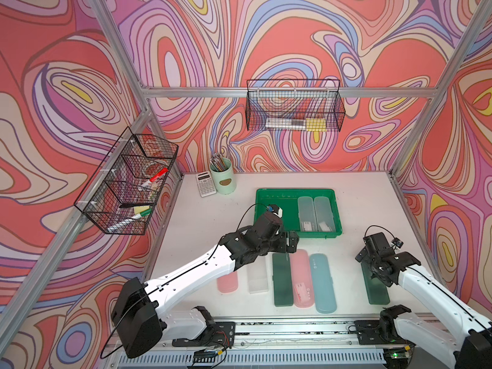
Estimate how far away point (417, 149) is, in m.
1.075
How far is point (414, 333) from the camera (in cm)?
57.9
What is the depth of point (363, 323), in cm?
76.6
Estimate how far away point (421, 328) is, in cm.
56.6
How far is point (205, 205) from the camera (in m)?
1.114
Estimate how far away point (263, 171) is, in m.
1.270
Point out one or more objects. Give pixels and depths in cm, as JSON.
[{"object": "teal pencil case", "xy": [325, 296], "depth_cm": 82.2}, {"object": "aluminium mounting rail", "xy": [327, 333], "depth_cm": 76.3}, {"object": "yellow box in back basket", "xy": [320, 124], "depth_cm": 93.8}, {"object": "clear box in back basket", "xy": [282, 124], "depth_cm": 83.5}, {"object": "pencils in cup", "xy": [216, 160], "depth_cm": 103.9}]
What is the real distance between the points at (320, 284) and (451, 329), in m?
0.434
